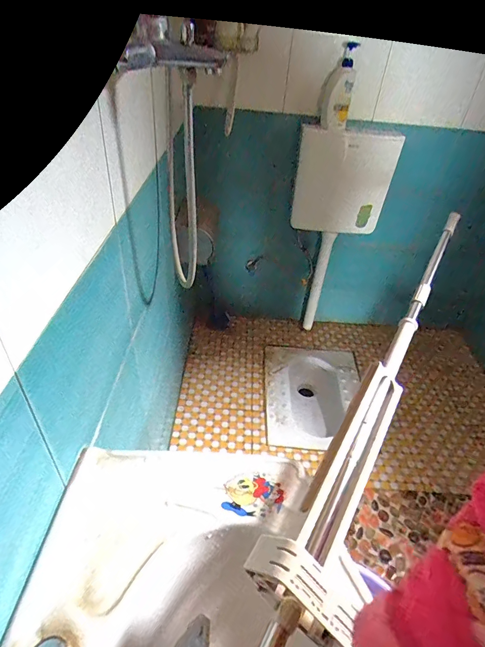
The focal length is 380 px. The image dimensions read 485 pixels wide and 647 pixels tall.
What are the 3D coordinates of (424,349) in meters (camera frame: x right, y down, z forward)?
(0.877, 0.126, 1.851)

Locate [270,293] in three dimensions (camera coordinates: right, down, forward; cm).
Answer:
(14.9, -16.0, 204.3)

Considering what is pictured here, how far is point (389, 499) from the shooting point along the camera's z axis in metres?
1.29

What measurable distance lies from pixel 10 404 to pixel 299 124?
4.571ft

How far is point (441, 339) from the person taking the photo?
69.46 inches

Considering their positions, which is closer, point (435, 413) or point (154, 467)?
point (154, 467)

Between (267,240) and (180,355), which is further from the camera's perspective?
(267,240)

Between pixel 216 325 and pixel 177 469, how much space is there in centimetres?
139.1

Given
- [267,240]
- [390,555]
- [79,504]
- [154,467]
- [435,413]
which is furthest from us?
[267,240]

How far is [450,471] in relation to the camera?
1.40m

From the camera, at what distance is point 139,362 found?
4.662 feet

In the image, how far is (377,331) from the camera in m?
1.98

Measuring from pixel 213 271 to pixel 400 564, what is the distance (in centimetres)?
129.9

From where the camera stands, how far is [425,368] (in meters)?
1.81

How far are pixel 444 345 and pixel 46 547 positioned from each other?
1.77 meters

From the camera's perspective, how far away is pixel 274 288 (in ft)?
6.61

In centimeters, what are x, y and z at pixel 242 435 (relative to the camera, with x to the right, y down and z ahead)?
(-0.1, 42.3, 144.2)

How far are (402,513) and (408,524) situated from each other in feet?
0.12

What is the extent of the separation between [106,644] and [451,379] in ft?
5.70

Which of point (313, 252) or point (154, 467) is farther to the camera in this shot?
point (313, 252)

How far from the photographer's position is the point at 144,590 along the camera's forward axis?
435 millimetres

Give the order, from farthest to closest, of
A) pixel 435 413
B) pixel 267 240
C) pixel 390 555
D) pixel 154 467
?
pixel 267 240, pixel 435 413, pixel 390 555, pixel 154 467

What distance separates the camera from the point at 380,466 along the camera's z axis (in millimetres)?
1391
